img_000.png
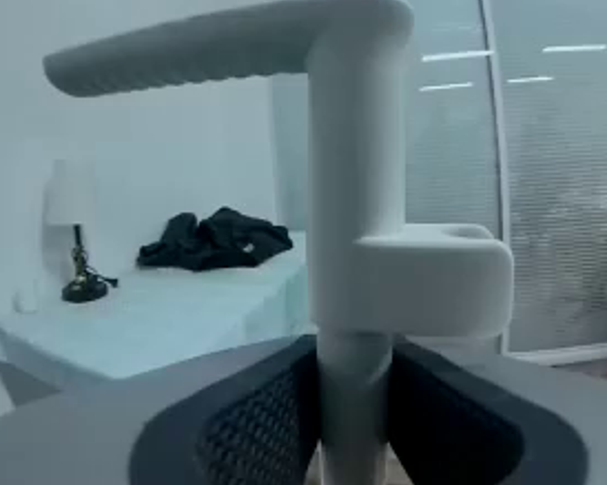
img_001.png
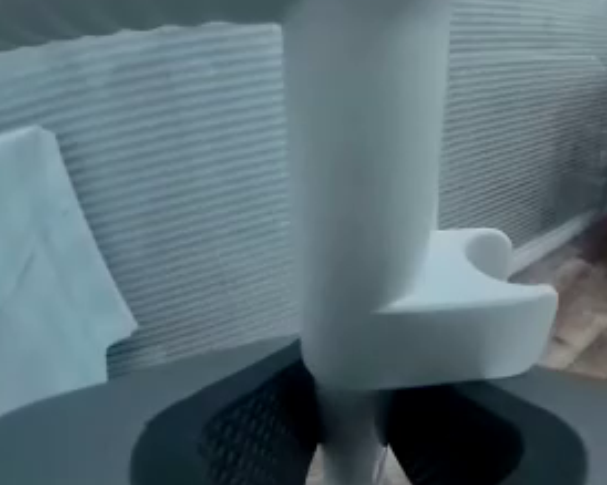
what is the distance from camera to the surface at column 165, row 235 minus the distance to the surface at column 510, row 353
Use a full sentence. The difference in camera distance, the surface at column 165, row 235 minus the surface at column 510, row 353, is 0.6 m.
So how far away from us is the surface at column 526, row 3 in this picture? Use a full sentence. The photo places the surface at column 526, row 3 at a depth of 0.6 m.
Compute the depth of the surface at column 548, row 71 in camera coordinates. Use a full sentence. The range from the camera to the surface at column 548, row 71 is 0.8 m.
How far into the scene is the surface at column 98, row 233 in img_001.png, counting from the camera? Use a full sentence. The z-distance from the camera to the surface at column 98, row 233 in img_001.png is 0.6 m.
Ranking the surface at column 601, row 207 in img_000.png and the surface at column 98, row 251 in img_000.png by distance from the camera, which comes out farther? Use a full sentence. Of the surface at column 601, row 207 in img_000.png and the surface at column 98, row 251 in img_000.png, the one with the larger depth is the surface at column 601, row 207 in img_000.png.
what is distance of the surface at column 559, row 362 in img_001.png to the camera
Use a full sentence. The camera sees the surface at column 559, row 362 in img_001.png at a depth of 0.7 m.
